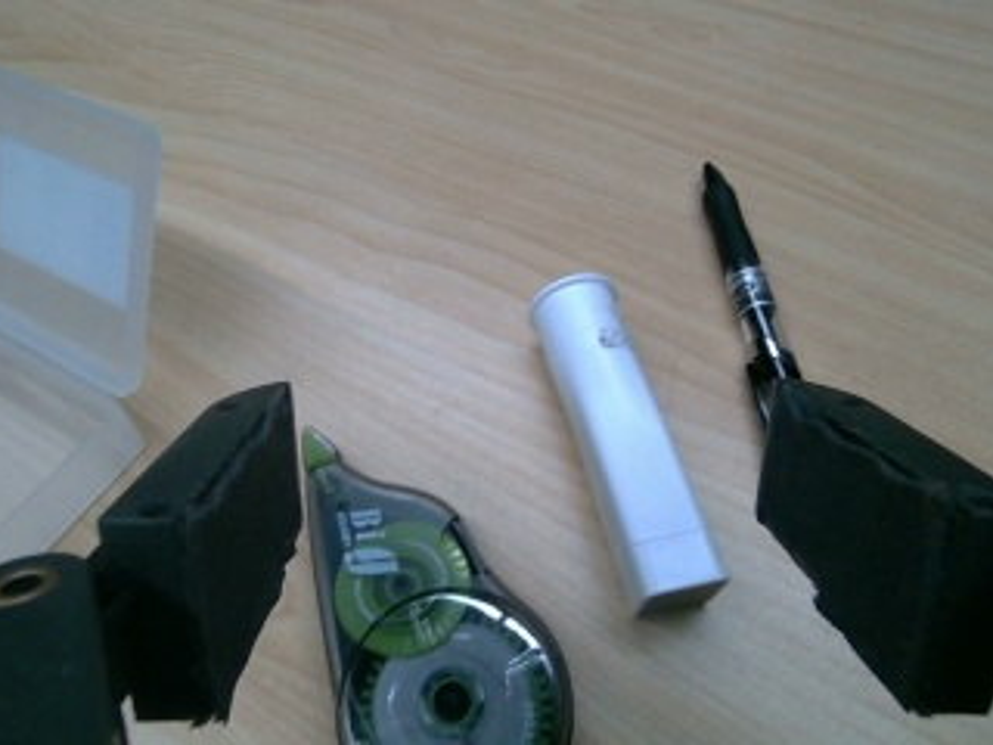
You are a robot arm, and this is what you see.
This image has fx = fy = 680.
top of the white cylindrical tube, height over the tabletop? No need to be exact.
1 inch
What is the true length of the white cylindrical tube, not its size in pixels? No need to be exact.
3 inches
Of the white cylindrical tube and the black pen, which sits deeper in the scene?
the black pen
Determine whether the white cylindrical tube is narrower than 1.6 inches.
yes
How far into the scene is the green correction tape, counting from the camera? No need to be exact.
6 inches
